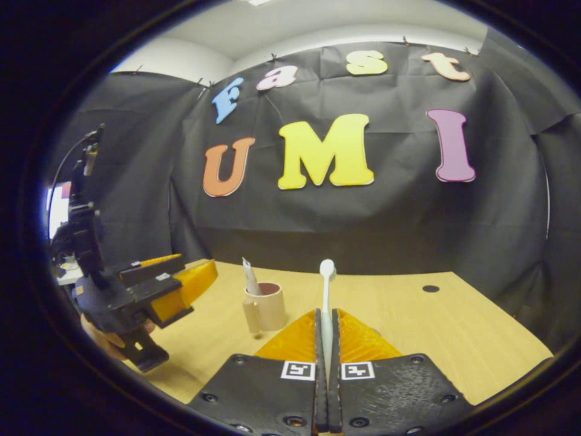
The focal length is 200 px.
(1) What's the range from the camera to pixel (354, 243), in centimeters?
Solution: Looks like 62.4 centimeters.
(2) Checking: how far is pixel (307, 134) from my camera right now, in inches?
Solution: Looks like 27.2 inches.
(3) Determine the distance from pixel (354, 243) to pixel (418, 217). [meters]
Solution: Looks like 0.238 meters.
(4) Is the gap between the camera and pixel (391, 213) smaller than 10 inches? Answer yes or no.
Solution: No
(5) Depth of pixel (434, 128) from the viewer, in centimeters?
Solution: 44.4 centimeters from the camera.
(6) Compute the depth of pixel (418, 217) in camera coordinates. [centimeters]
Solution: Maybe 51.4 centimeters.
